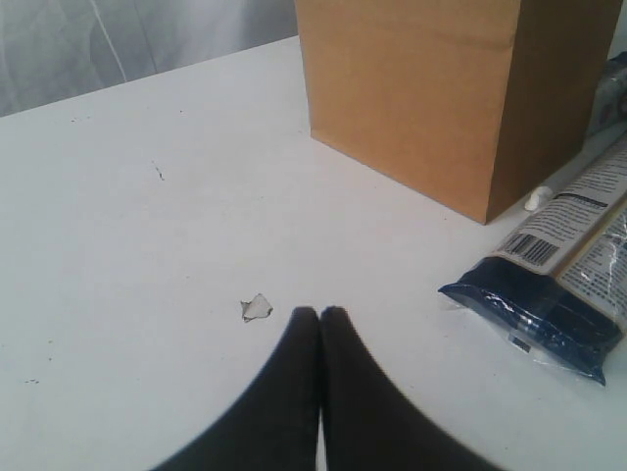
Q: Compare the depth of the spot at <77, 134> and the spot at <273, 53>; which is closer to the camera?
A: The spot at <77, 134>
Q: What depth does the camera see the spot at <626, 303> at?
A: Roughly 268 millimeters
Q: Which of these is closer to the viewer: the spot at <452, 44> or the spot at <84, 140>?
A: The spot at <452, 44>
